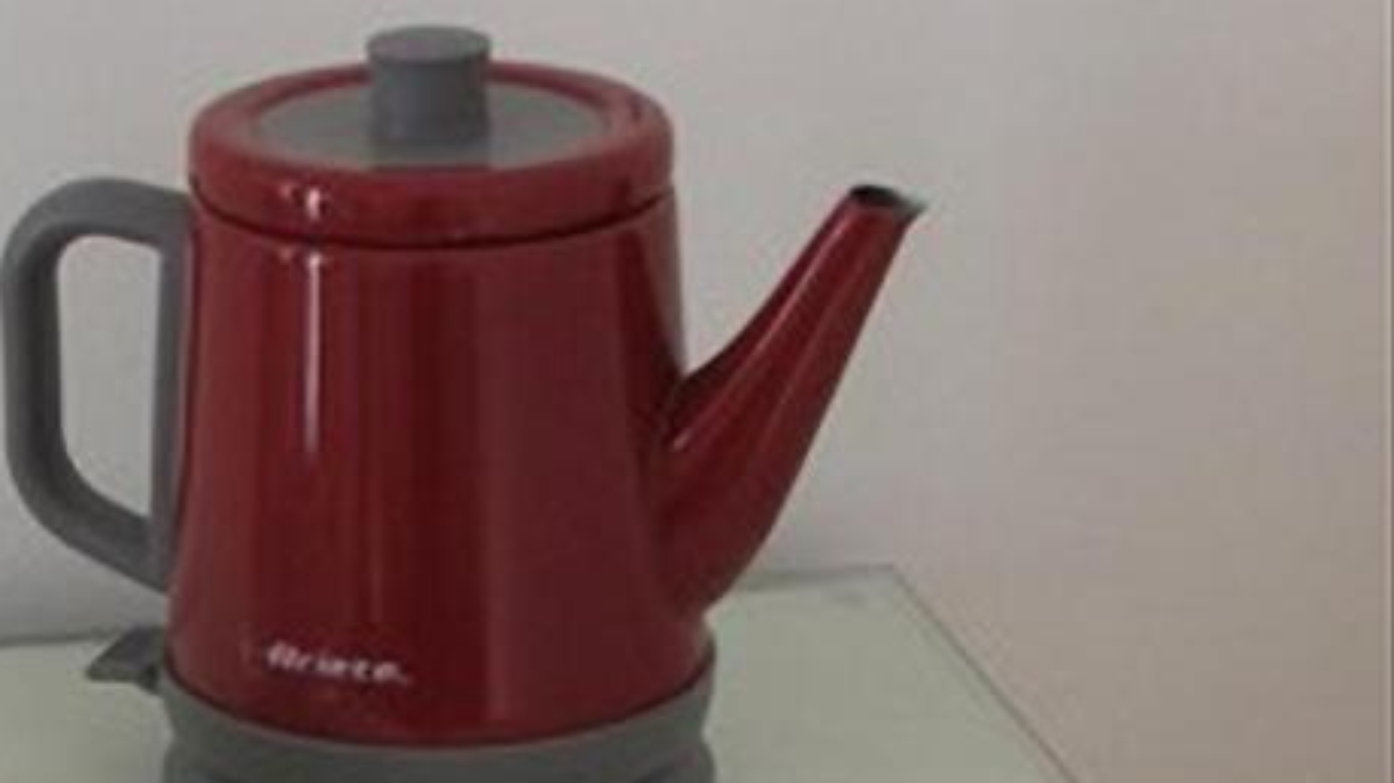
longest dimension the kettle lid seen at column 432, row 147

0.11 m end to end.

